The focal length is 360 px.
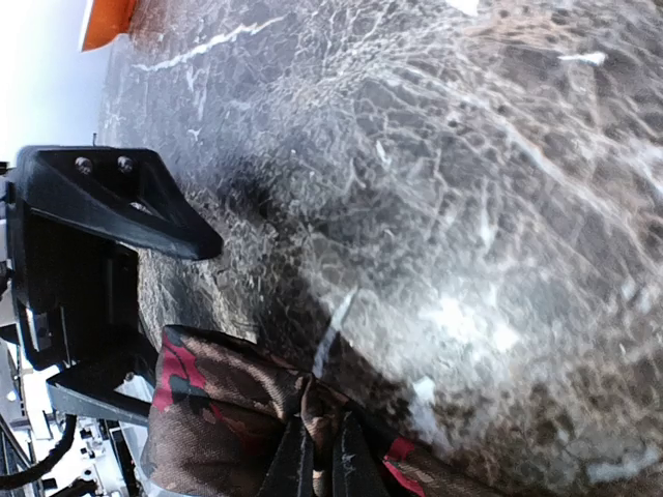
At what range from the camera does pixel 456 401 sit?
7.1 cm

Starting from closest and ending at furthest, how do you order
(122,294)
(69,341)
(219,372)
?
(219,372) < (69,341) < (122,294)

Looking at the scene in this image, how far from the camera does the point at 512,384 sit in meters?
0.061

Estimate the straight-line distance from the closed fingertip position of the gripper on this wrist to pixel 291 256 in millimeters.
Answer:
54

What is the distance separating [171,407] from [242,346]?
0.092 ft

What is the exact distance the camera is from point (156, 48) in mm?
224

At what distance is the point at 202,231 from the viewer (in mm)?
112

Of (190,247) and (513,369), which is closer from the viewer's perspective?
(513,369)

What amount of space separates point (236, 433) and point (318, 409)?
23 millimetres

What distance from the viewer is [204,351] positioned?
9.1 cm

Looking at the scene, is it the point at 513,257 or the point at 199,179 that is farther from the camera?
the point at 199,179

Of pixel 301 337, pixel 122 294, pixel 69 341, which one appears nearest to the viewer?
pixel 301 337

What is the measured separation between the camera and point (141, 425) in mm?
127

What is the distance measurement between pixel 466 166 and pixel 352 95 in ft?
0.125

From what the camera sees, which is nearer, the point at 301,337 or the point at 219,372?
the point at 219,372

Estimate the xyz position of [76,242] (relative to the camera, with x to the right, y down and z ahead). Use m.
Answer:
(-0.111, -0.003, 0.134)

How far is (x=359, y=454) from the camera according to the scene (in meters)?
0.071

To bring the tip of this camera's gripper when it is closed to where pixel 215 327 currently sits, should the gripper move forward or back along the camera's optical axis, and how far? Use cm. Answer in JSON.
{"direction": "forward", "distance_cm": 6.6}

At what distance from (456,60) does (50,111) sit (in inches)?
27.90

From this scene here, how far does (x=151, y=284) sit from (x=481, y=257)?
0.789 ft

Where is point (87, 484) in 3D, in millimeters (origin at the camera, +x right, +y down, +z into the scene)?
(-637, 638, 670)

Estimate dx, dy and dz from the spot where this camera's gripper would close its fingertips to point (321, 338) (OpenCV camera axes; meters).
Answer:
(0.000, -0.025, 0.010)

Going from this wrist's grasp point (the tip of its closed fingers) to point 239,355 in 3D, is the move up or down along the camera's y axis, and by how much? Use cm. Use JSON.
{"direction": "up", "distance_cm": 2.3}

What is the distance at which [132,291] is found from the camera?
174 mm

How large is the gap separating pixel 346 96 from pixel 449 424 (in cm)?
8.6

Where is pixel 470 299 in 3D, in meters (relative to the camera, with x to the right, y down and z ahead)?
(0.030, 0.010, 0.068)

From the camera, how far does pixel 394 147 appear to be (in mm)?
79
